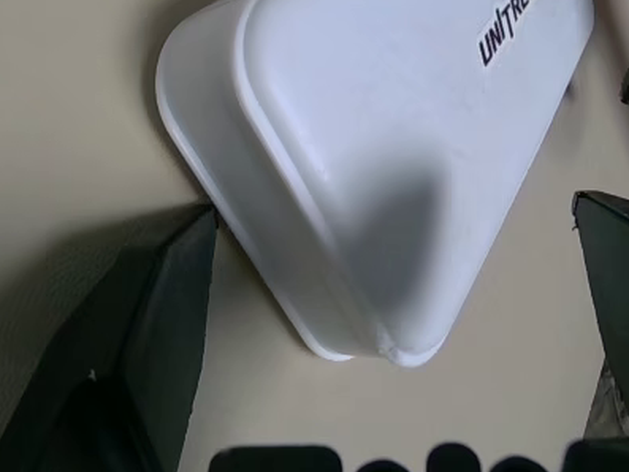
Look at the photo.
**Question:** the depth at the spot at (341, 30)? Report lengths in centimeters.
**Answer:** Depth: 12.6 cm.

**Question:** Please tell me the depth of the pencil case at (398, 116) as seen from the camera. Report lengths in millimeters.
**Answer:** 139 mm.

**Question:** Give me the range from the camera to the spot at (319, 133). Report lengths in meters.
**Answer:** I'd say 0.119 m.

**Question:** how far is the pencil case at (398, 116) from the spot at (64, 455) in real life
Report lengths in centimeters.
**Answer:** approx 9.6 cm

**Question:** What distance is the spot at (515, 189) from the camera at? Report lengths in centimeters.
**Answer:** Somewhere near 18.6 cm.

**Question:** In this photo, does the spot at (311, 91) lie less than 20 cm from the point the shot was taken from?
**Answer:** yep

